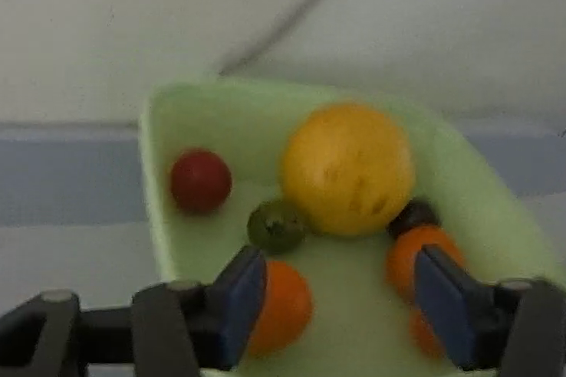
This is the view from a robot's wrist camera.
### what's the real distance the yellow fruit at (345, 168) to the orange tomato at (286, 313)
about 0.076 m

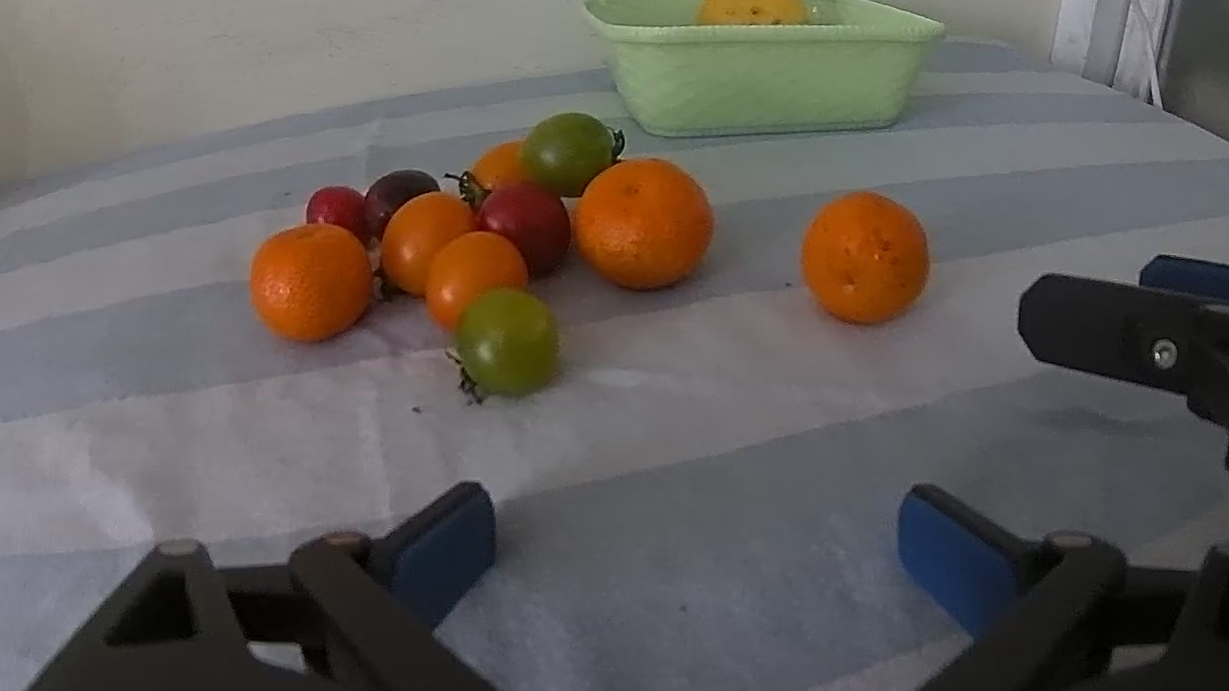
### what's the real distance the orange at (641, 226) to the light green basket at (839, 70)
about 0.170 m

